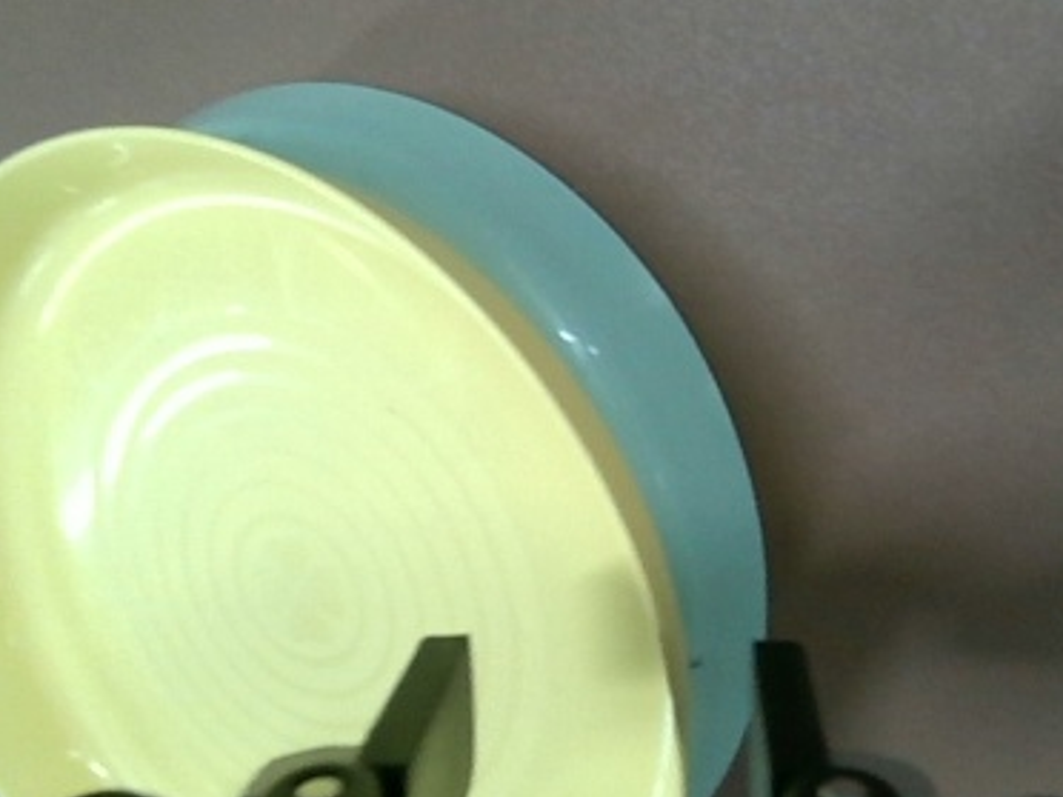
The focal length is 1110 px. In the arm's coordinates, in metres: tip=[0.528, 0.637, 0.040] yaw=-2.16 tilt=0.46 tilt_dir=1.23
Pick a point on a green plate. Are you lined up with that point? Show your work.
Green plate: pixel (572, 272)
Spot straight below the gripper: (678, 640)
Offset right in the image ≈ -0.026 m
Offset up in the image ≈ 0.057 m
Image right, in the arm's axes = (cos(yaw), sin(yaw)) = (cos(-2.16), sin(-2.16)) = (-0.556, -0.831)
Image up, in the arm's axes = (-sin(yaw), cos(yaw)) = (0.831, -0.556)
Move = offset right · image right + offset up · image up = -0.026 · (-0.556, -0.831) + 0.057 · (0.831, -0.556) = (0.062, -0.010) m
Target = tip + move = (0.528, 0.637) + (0.062, -0.010) = (0.590, 0.627) m
Distance to move = √(0.062² + (-0.010)²) = 0.063 m
Lined up (within 0.02 m)? 0.063 ≥ 0.02, so no
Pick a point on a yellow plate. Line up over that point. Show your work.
Yellow plate: pixel (255, 472)
Spot straight below the gripper: (678, 640)
Offset right in the image ≈ -0.097 m
Offset up in the image ≈ 0.012 m
Image right, in the arm's axes = (cos(yaw), sin(yaw)) = (cos(-2.16), sin(-2.16)) = (-0.556, -0.831)
Image up, in the arm's axes = (-sin(yaw), cos(yaw)) = (0.831, -0.556)
Move = offset right · image right + offset up · image up = -0.097 · (-0.556, -0.831) + 0.012 · (0.831, -0.556) = (0.064, 0.074) m
Target = tip + move = (0.528, 0.637) + (0.064, 0.074) = (0.592, 0.711) m
Distance to move = √(0.064² + 0.074²) = 0.098 m
Lined up before moving (within 0.02 m)? 0.098 ≥ 0.02, so no
